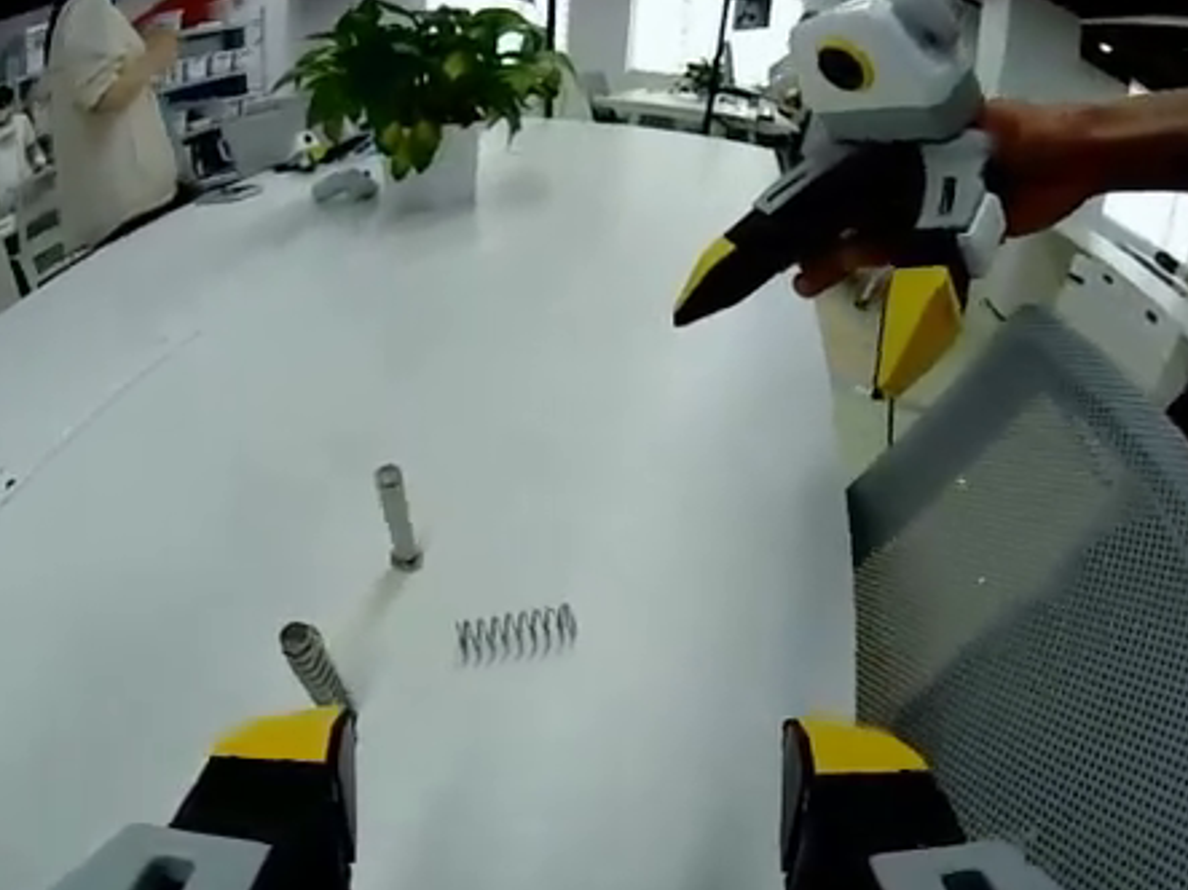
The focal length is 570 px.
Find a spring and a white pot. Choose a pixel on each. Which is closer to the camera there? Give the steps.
Spring: at (521, 636), depth ≈ 24.3 cm
White pot: at (443, 188), depth ≈ 72.5 cm
Depths: 24.3 < 72.5
Closer to the camera: spring
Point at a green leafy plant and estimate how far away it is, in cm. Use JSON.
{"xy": [395, 73], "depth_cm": 56.5}
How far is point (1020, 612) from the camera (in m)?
0.203
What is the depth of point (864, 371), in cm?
208.0
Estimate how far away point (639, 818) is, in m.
0.182
